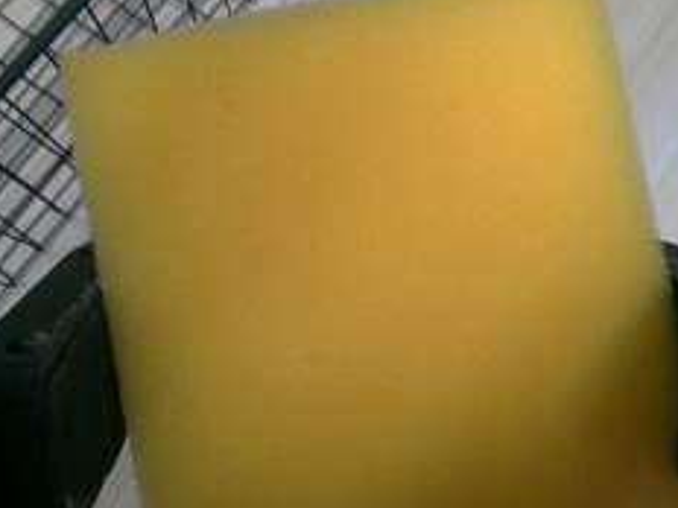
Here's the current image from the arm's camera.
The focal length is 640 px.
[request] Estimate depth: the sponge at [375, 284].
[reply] The range from the camera to the sponge at [375, 284] is 74 mm.
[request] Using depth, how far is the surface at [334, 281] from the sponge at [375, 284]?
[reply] The real-world distance between the surface at [334, 281] and the sponge at [375, 284] is approximately 5 mm.
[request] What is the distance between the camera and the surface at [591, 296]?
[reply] Seen from the camera, the surface at [591, 296] lies at a depth of 76 mm.
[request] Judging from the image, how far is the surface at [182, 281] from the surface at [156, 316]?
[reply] A string stretched from the surface at [182, 281] to the surface at [156, 316] would measure 6 mm.
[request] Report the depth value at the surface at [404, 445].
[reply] In camera coordinates, the surface at [404, 445] has a depth of 75 mm.
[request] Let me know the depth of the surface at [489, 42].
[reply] From where the picture was taken, the surface at [489, 42] is about 74 mm away.
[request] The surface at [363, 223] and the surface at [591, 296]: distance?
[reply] The distance of the surface at [363, 223] from the surface at [591, 296] is about 29 mm.
